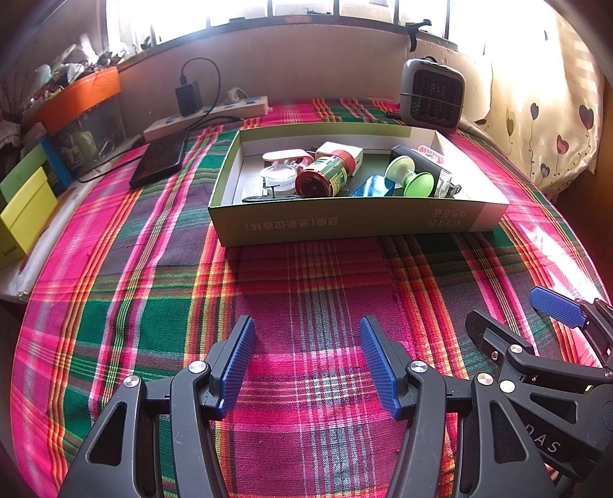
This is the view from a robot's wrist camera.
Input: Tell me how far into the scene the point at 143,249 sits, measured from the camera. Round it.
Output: About 16 centimeters
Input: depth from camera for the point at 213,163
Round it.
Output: About 24 centimeters
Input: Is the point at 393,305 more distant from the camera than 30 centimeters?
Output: No
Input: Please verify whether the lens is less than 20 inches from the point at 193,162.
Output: Yes
